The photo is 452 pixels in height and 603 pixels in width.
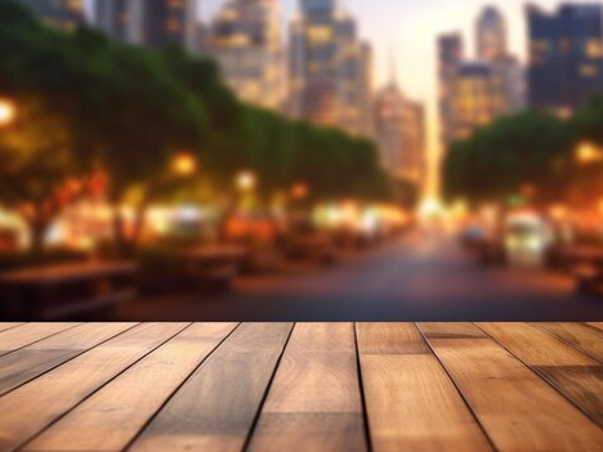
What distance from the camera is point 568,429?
5.98 ft

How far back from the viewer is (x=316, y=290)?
44.8 ft

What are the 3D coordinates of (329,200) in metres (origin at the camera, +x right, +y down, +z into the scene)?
(2.10, -1.94, 42.14)

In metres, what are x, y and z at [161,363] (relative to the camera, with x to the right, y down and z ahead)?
(-0.71, 0.70, 2.91)

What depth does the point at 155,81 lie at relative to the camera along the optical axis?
14515 mm

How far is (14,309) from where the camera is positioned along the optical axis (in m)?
8.58

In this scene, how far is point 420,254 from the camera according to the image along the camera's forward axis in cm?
3058

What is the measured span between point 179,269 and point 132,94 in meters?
4.42

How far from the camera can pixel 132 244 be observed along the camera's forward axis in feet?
53.7

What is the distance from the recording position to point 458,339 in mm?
3381

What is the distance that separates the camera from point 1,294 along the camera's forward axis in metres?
8.85

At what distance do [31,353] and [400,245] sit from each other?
42530mm

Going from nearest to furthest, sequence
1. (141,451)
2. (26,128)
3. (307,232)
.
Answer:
1. (141,451)
2. (26,128)
3. (307,232)

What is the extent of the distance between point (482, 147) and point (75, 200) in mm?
25796

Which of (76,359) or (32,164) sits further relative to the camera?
(32,164)

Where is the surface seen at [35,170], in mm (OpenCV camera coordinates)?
(-6633, -1386, 14501)

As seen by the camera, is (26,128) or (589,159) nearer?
(26,128)

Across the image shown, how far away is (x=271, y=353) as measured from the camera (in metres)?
3.07

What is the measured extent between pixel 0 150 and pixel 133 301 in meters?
4.81

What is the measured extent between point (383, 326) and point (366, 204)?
54044mm

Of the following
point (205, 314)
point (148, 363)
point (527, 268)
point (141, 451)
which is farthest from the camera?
point (527, 268)

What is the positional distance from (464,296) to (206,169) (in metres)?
12.1

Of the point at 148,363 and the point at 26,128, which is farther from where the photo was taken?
the point at 26,128
